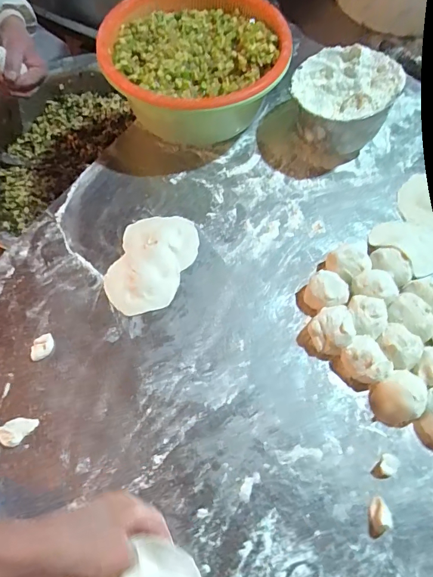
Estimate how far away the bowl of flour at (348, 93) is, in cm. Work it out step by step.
Edge pixels: (290, 86), (404, 86)
True size ≈ 17.4 cm
Apparent size = 404 − 290 = 114 px
Focal length ≈ 410 px
Depth = focal length × true size / apparent size = 410 × 17.4 / 114 = 62.6 cm
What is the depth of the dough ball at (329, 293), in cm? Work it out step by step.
Edge pixels: (303, 292), (349, 292)
True size ≈ 5.9 cm
Apparent size = 349 − 303 = 46 px
Depth = focal length × true size / apparent size = 410 × 5.9 / 46 = 52.6 cm
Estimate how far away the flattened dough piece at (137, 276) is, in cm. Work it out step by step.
Edge pixels: (103, 280), (180, 280)
True size ≈ 10.2 cm
Apparent size = 180 − 103 = 77 px
Depth = focal length × true size / apparent size = 410 × 10.2 / 77 = 54.3 cm
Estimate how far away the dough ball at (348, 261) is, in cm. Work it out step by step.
Edge pixels: (326, 270), (361, 243)
True size ≈ 5.8 cm
Apparent size = √((361 − 326)² + (270 − 243)²) = 44 px
Depth = focal length × true size / apparent size = 410 × 5.8 / 44 = 54.0 cm
